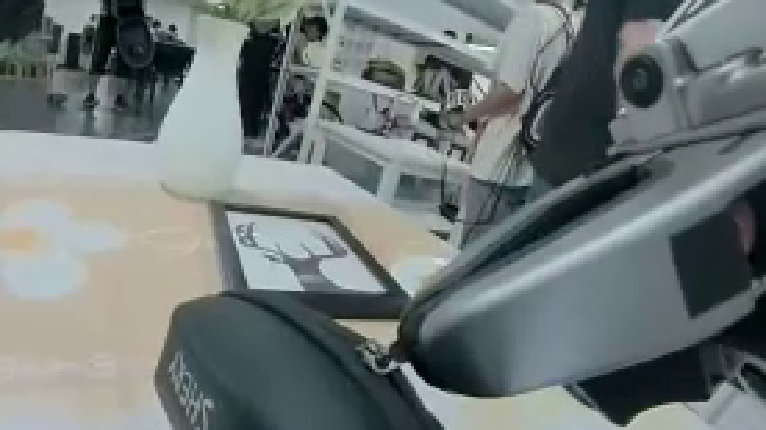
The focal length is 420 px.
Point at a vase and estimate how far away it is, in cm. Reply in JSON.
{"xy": [198, 134], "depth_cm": 44.4}
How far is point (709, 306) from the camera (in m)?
0.071
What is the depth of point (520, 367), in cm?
8.4
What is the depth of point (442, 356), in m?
0.090
